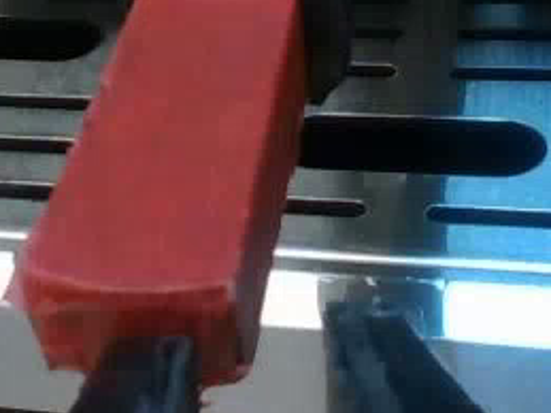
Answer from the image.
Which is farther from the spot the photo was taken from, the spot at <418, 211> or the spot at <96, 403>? The spot at <418, 211> is the farther one.
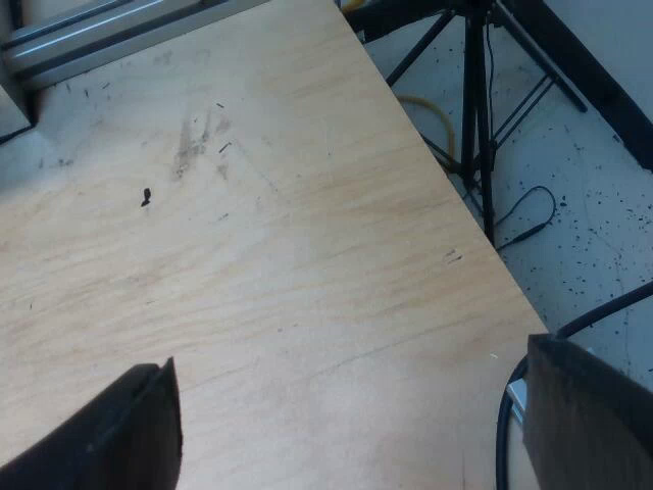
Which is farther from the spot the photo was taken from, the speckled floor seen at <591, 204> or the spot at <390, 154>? The speckled floor seen at <591, 204> is the farther one.
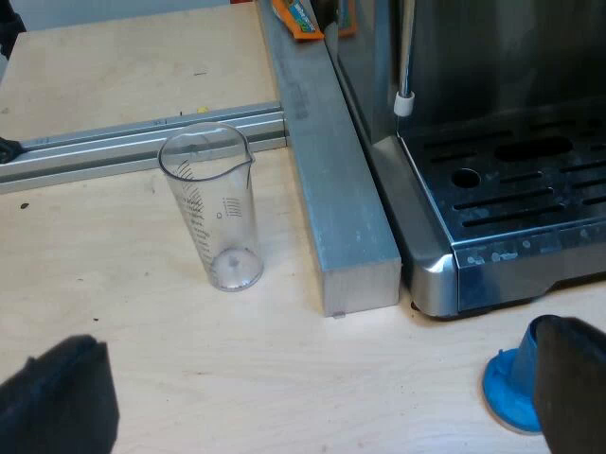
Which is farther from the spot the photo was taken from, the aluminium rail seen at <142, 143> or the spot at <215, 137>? The aluminium rail seen at <142, 143> is the farther one.
